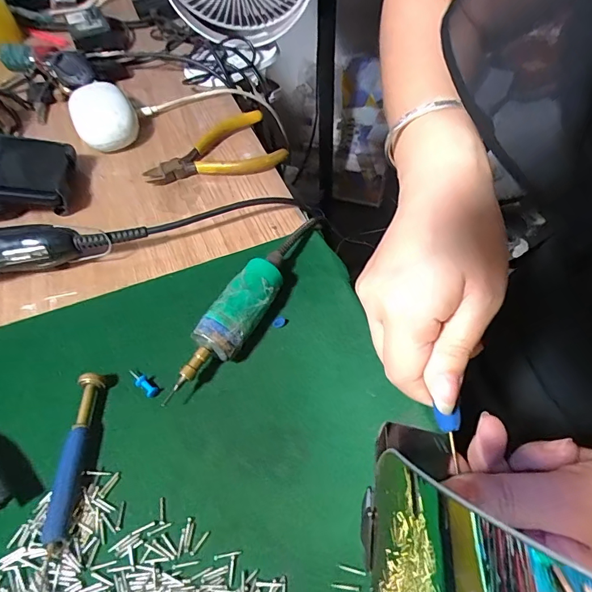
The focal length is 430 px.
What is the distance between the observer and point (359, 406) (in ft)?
0.781

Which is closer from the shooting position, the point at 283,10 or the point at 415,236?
the point at 415,236

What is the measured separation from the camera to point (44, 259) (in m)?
0.302

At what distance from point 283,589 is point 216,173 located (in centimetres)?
30.6

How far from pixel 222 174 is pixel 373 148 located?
1130mm

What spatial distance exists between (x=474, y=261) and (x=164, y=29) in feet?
1.823

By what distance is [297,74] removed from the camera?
1283 millimetres

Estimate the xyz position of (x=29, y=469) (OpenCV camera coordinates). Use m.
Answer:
(-0.145, 0.094, 0.231)

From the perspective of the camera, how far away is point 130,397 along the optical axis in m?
0.251

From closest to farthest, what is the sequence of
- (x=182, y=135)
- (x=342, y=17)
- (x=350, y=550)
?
(x=350, y=550)
(x=182, y=135)
(x=342, y=17)

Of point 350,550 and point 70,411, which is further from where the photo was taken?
point 70,411

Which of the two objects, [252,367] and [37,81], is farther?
[37,81]

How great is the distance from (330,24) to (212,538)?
110.7cm

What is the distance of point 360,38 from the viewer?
1.260 meters

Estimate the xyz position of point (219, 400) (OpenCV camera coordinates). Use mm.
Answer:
(-44, 60, 246)

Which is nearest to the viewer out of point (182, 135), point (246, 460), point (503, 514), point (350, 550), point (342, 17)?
point (503, 514)

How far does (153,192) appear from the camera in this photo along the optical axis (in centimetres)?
36.4

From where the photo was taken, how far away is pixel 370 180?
1.416 m

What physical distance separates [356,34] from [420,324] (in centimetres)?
131.0

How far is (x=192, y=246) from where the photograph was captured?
12.87 inches

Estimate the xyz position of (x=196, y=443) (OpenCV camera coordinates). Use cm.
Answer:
(-5.5, 8.1, 23.4)

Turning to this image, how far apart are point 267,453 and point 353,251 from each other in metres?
1.181

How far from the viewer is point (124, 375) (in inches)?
10.21
